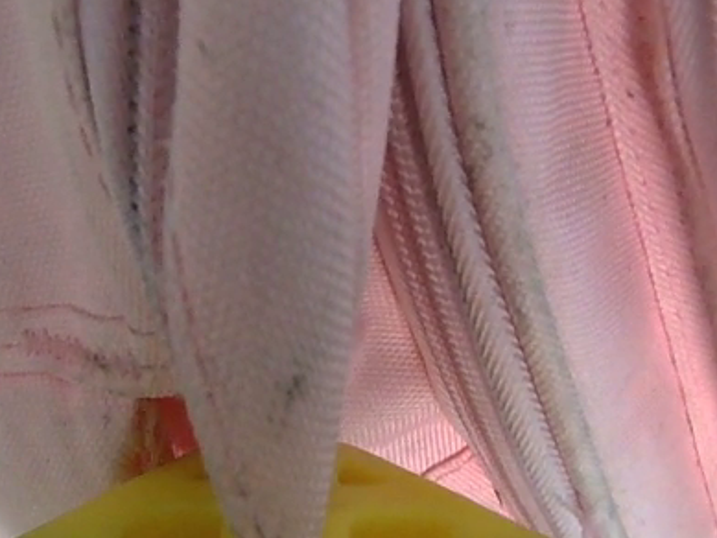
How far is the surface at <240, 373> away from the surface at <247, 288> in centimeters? 0.8
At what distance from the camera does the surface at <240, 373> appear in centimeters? 6.5
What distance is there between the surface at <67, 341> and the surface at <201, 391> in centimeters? 3.1
